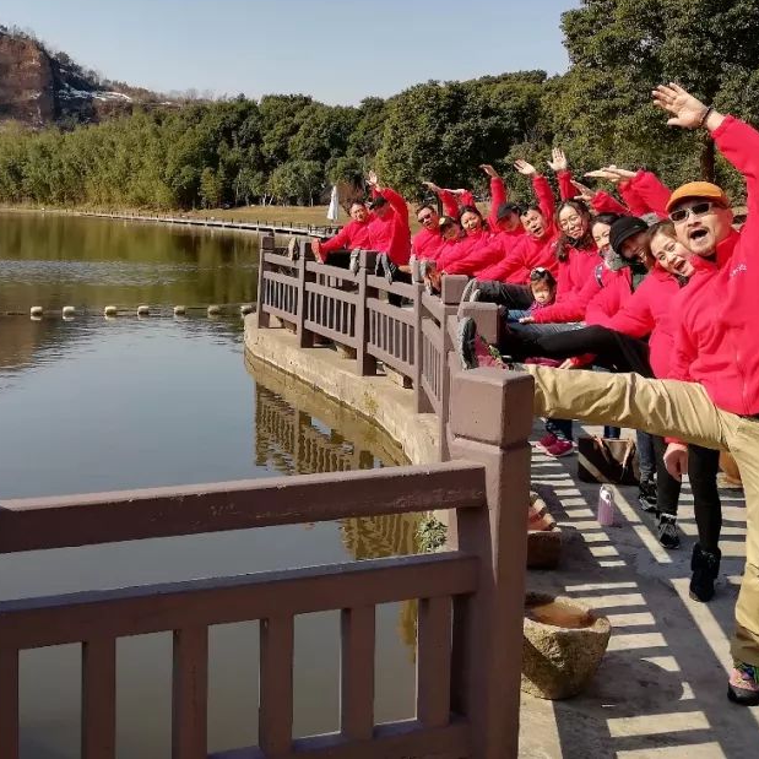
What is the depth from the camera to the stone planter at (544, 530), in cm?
509.8
